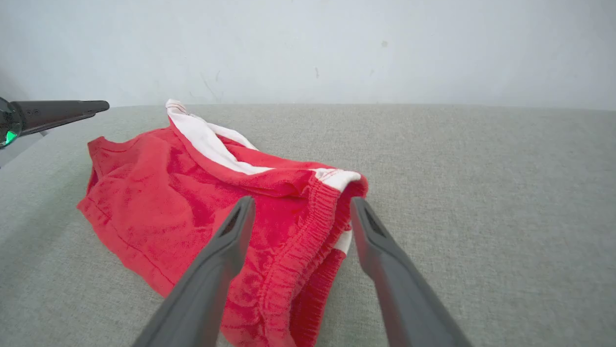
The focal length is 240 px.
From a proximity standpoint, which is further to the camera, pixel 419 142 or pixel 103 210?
pixel 419 142

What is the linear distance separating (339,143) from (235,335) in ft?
0.67

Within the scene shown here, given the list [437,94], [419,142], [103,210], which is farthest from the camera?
[437,94]

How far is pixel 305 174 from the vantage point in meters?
0.16

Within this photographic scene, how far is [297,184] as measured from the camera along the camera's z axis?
0.542 ft

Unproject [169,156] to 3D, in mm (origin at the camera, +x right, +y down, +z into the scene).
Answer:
(-147, -18, 254)

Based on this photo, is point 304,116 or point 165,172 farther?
point 304,116

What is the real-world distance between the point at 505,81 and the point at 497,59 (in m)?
0.05

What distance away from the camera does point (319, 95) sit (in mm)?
516

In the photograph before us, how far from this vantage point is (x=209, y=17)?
448 mm

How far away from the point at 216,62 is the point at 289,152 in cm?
37.0

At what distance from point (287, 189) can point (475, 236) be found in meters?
0.14

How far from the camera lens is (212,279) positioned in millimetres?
67

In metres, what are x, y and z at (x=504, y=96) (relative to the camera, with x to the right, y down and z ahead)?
(0.354, -0.139, 0.434)

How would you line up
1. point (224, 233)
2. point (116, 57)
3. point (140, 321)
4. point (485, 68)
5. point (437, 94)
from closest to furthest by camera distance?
point (224, 233), point (140, 321), point (485, 68), point (437, 94), point (116, 57)

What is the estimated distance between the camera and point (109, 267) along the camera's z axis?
19.0 cm

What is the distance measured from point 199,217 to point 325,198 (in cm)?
11.4

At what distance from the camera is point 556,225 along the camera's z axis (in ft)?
0.58

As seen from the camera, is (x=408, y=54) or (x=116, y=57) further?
(x=116, y=57)

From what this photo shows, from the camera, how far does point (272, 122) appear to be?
0.34 m

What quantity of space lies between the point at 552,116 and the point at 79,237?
0.54m

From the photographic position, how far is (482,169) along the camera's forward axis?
228 millimetres

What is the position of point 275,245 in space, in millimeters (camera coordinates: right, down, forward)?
(-21, 46, 155)
